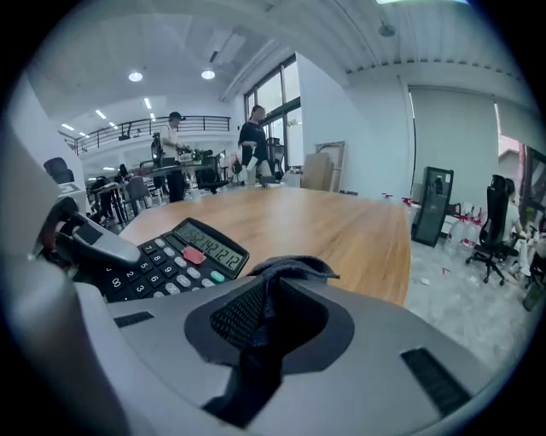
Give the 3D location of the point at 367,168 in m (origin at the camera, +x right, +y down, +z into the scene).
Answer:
(1.750, -0.867, 1.994)

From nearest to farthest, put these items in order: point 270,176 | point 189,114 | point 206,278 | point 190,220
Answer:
1. point 206,278
2. point 190,220
3. point 270,176
4. point 189,114

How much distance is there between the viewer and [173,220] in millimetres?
402

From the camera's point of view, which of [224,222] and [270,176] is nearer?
[224,222]

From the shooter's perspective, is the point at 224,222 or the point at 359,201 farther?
the point at 359,201

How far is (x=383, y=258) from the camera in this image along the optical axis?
0.170 m

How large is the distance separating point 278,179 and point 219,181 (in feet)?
3.848

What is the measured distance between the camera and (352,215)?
363 millimetres

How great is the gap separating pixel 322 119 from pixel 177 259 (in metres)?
3.367

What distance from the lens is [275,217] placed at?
0.379 m

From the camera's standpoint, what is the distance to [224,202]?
61.9cm

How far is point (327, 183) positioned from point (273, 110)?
3379 millimetres

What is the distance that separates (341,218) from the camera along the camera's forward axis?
342 millimetres

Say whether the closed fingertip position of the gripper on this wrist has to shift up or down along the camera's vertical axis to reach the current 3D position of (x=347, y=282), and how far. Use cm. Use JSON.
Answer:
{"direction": "down", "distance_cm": 3.5}

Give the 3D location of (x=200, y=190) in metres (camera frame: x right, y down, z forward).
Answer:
(-1.421, -0.487, 2.333)

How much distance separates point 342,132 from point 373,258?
2927 mm

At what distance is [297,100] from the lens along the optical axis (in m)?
2.938

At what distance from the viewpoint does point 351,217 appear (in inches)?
13.56

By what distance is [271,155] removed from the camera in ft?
7.672

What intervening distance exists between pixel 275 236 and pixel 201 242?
15.4 centimetres

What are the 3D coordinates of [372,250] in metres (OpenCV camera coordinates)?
(0.180, 0.065, 0.195)

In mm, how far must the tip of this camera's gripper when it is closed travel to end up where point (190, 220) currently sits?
143

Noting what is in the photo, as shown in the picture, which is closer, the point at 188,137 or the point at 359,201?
the point at 359,201

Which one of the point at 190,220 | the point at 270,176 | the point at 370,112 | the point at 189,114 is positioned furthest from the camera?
the point at 189,114

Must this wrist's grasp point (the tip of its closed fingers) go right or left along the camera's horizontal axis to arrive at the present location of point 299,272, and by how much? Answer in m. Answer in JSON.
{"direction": "right", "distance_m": 0.029}

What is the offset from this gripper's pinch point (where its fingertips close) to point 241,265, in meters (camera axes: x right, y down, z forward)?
(-0.031, 0.008, 0.041)

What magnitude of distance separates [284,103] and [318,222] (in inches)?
182.49
